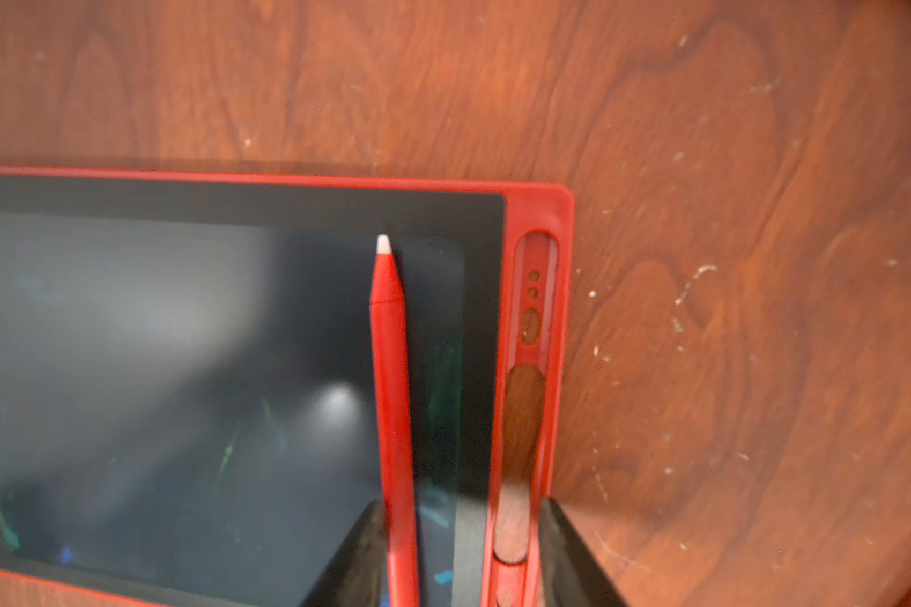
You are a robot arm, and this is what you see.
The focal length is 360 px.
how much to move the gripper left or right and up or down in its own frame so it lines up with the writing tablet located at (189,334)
The gripper should go 78 mm left and 40 mm up.
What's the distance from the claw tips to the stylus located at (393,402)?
That's about 37 mm.
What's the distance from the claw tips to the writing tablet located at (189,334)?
That's about 90 mm.
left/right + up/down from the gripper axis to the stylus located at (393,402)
To center the stylus located at (393,402) on the tool axis, the gripper moves 20 mm left and 29 mm up.
